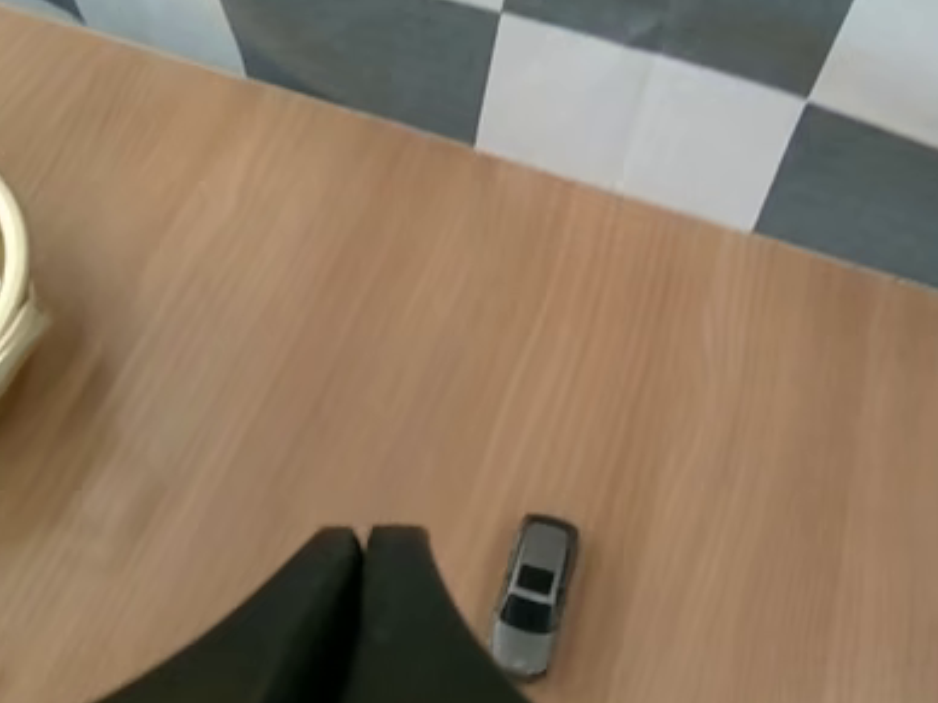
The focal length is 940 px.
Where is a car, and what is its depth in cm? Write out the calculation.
Position in the image: (525, 624)
Edge pixels: (502, 588), (563, 604)
Apparent span = sqrt((563 - 502)^2 + (604 - 588)^2) = 63 px
Real span: about 2.5 cm
Distance from the camera = focal length * real span / apparent span = 940 * 2.5 / 63 = 37.3 cm
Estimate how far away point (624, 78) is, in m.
0.474
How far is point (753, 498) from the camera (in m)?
0.423
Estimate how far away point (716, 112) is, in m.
0.469
